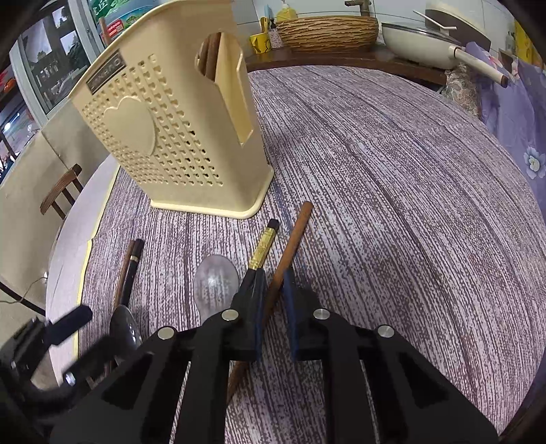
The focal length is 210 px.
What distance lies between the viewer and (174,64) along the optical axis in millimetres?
67

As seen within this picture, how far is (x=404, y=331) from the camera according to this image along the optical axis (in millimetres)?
91

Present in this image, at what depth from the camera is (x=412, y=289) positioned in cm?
10.4

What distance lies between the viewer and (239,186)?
0.470 ft

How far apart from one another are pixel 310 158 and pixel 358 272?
4.61 inches

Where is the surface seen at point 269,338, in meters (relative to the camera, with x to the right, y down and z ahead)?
(-0.003, 0.068, 0.108)

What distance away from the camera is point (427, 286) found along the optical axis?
102 mm

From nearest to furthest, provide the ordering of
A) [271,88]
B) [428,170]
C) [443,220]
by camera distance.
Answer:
[443,220]
[428,170]
[271,88]

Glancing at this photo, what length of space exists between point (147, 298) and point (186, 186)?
0.096m

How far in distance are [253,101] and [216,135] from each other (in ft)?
0.164

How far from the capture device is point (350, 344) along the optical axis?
0.061 m

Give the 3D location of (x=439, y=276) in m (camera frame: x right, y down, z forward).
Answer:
(0.109, 0.037, 0.103)

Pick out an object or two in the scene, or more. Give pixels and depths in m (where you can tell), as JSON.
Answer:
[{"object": "brown chopstick", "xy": [289, 246], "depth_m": 0.138}, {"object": "white pan", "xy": [419, 41]}, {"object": "black-and-gold chopstick", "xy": [264, 244], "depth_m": 0.141}, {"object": "woven basket", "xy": [327, 31]}, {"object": "silver spoon", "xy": [215, 280], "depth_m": 0.130}]

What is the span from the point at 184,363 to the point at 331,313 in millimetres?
63

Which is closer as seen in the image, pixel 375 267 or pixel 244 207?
pixel 375 267

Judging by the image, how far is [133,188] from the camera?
0.239 m

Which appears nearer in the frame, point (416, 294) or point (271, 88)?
point (416, 294)

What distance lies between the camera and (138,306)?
135 millimetres
